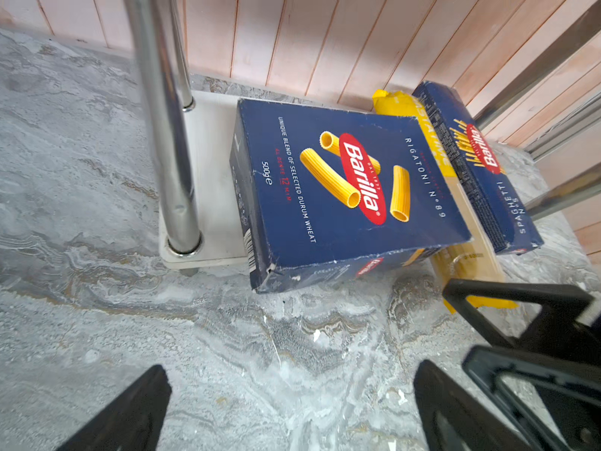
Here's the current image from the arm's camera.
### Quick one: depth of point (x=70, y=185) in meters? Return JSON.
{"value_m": 0.27}

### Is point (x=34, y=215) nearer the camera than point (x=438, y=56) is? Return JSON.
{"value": true}

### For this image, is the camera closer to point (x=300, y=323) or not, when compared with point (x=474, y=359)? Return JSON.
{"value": false}

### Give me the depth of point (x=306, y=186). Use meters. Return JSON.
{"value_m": 0.20}

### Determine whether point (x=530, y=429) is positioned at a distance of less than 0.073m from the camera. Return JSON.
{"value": false}

